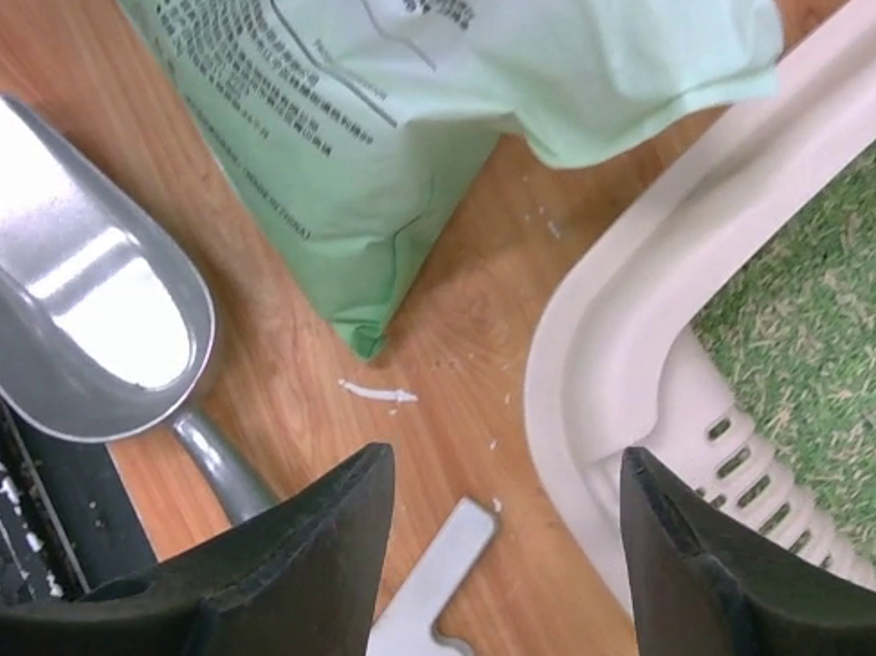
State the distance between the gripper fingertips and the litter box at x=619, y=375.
7.8 cm
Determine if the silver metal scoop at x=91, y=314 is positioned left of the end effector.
yes
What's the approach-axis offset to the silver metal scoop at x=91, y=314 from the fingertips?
12.0 cm
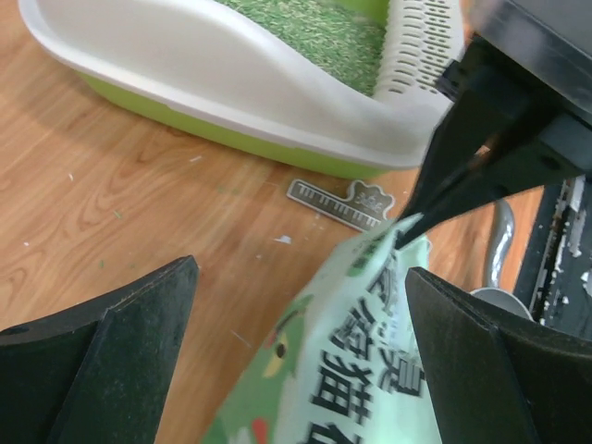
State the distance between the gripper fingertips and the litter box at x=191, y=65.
17.6 cm
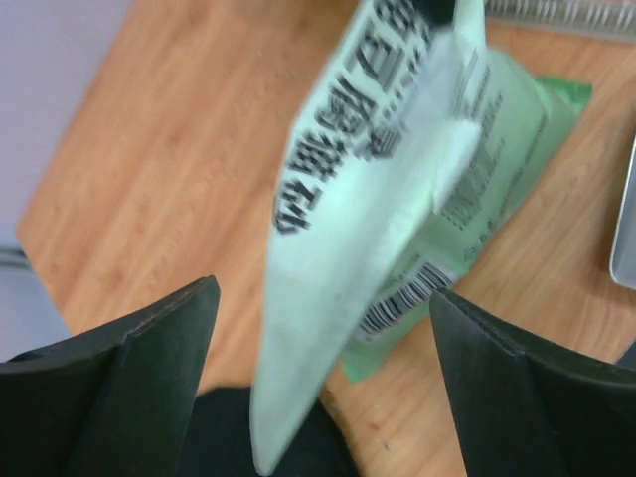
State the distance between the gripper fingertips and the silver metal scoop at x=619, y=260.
18.0 cm
